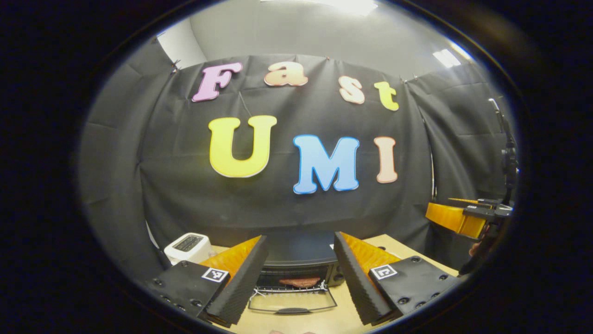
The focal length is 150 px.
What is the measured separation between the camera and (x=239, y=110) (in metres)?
0.67

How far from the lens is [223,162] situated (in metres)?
0.65

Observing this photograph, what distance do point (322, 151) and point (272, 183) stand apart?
30.3 centimetres

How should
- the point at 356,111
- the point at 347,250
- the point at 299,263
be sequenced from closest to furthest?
1. the point at 347,250
2. the point at 299,263
3. the point at 356,111

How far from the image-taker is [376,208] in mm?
772

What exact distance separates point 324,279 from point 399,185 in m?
0.79

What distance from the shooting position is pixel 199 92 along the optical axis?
637 millimetres

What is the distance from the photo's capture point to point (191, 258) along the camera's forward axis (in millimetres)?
322

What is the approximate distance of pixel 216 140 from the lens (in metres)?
0.65

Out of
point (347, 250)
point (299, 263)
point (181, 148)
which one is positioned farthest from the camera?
point (181, 148)

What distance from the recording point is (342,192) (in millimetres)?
746

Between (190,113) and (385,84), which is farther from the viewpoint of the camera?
(385,84)

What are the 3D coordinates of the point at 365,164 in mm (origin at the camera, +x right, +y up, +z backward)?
(388, 39, -768)

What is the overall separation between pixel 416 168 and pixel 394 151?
0.875ft

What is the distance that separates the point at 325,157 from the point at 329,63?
75.8 centimetres

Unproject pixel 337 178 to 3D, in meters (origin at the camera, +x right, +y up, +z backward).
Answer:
(0.212, -0.046, -0.750)

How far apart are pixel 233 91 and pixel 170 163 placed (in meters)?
0.58

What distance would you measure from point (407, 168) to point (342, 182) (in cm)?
54.2

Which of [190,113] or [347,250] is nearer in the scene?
[347,250]

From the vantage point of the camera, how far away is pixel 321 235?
54.4 cm

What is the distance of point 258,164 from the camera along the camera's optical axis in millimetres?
677

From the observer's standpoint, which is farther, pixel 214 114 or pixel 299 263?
pixel 214 114

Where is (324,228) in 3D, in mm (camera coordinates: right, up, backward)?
(148, -348, -723)
